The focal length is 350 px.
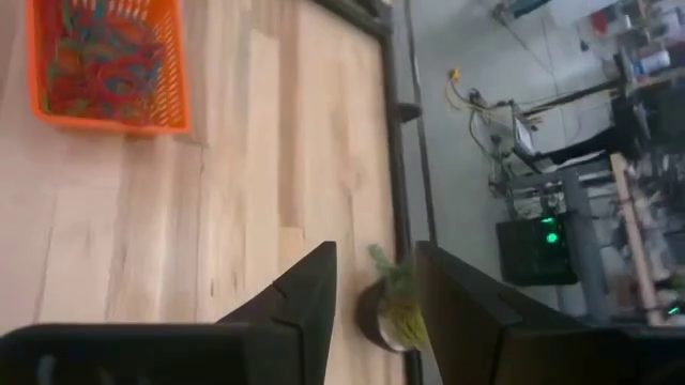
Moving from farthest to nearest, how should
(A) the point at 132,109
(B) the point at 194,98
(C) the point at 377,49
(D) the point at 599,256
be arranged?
1. (D) the point at 599,256
2. (C) the point at 377,49
3. (B) the point at 194,98
4. (A) the point at 132,109

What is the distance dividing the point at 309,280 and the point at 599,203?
3.15 m

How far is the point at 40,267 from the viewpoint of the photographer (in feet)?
0.91

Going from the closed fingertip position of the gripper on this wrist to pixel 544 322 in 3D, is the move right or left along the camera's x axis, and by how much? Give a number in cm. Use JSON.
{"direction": "right", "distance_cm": 2.4}

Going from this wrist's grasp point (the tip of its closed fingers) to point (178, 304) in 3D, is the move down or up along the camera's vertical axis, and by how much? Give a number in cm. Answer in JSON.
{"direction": "down", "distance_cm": 9.0}

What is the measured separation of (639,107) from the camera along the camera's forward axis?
260.1 cm

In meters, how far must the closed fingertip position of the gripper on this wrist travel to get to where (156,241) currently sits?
0.30

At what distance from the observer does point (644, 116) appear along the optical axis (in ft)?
8.40

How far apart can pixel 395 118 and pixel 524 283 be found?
2.52 m

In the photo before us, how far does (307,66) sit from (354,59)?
0.12 m

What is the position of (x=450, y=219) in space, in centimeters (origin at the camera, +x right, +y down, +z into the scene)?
(72.7, 17.9, 240.3)

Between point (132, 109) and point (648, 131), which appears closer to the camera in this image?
point (132, 109)

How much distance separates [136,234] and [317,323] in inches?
12.60

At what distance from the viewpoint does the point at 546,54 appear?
164.91 inches

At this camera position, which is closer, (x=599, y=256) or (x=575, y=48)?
(x=599, y=256)

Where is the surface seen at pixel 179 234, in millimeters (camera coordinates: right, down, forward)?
(-170, 42, 353)

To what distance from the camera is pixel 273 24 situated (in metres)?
0.50

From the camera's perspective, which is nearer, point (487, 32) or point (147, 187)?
point (147, 187)

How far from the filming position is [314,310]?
0.07 metres

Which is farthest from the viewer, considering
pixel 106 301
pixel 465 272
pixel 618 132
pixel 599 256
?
pixel 618 132

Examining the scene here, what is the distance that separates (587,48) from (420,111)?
4393 mm

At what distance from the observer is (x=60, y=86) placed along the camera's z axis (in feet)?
0.99

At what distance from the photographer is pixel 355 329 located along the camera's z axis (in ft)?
1.59

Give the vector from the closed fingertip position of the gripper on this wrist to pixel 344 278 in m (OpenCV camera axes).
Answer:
(-0.012, 0.101, 0.381)

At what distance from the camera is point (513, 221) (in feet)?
8.91

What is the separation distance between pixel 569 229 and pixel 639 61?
68.69 inches

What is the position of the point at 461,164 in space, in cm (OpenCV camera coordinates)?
(89.8, -23.1, 266.6)
